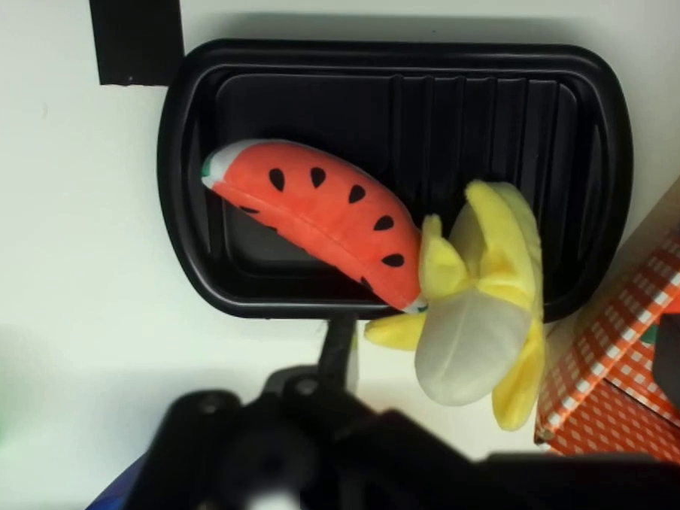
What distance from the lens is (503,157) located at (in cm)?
31.3

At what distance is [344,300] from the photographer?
32.6 centimetres

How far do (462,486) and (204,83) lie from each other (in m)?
0.27

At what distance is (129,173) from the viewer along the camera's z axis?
34.6cm

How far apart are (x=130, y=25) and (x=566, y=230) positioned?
0.903 feet

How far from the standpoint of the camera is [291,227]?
0.968 feet

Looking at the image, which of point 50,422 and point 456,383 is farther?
point 50,422

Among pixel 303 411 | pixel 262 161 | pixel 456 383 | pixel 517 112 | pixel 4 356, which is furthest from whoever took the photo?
pixel 4 356

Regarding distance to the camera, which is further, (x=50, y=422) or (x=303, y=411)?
(x=50, y=422)

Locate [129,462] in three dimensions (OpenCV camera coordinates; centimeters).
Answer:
(-14.8, 14.7, 40.6)

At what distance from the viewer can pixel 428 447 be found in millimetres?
89

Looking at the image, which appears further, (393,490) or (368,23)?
(368,23)

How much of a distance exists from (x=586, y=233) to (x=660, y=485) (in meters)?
0.24

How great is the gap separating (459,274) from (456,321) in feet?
0.08

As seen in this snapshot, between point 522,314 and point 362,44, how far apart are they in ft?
0.52

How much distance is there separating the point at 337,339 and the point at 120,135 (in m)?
0.26

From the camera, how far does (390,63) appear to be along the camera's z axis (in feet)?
0.93

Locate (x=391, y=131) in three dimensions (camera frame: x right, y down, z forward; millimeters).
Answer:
(30, -71, 316)

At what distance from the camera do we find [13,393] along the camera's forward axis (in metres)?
0.40

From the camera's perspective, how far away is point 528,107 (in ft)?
1.00

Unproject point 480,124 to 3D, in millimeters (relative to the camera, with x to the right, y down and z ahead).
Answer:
(80, -75, 309)

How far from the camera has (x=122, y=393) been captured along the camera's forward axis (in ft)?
1.28

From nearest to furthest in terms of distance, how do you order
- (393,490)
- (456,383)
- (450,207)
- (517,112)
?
(393,490) → (456,383) → (517,112) → (450,207)
